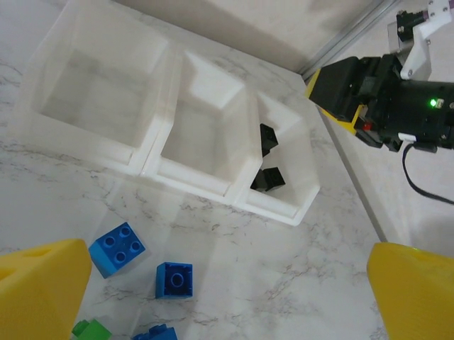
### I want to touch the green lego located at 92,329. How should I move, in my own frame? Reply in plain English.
Looks like 103 mm left, 135 mm down and 50 mm forward.

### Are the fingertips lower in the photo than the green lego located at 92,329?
No.

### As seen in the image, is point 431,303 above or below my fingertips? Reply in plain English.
In the image, point 431,303 is below the fingertips.

